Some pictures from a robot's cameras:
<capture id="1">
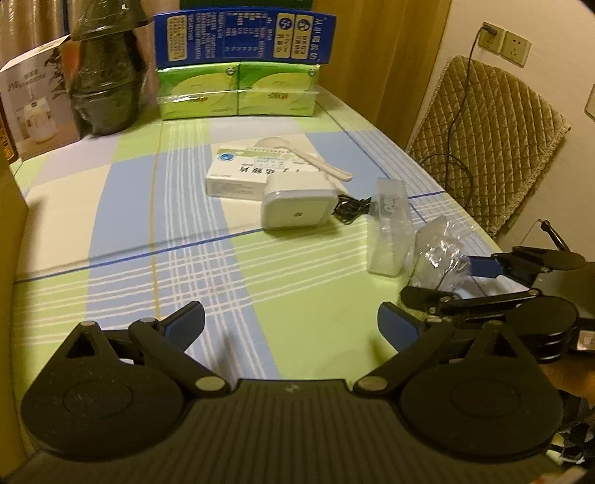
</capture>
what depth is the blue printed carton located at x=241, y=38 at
33.4 cm
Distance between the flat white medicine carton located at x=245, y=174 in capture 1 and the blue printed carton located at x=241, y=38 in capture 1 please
24.1 cm
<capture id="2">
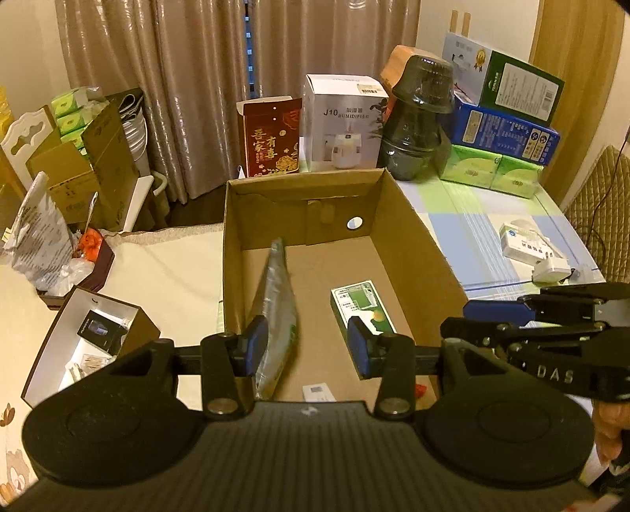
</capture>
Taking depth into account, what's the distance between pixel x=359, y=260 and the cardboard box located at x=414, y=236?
12.2 cm
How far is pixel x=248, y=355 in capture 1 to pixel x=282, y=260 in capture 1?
9.2 cm
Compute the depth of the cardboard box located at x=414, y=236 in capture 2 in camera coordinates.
32.8 cm
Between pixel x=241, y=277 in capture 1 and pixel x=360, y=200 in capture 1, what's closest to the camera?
pixel x=241, y=277 in capture 1
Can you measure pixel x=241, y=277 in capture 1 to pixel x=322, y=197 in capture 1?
9.6 cm
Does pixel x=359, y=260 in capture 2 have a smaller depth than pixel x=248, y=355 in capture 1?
no
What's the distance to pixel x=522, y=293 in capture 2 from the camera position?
40.0 cm
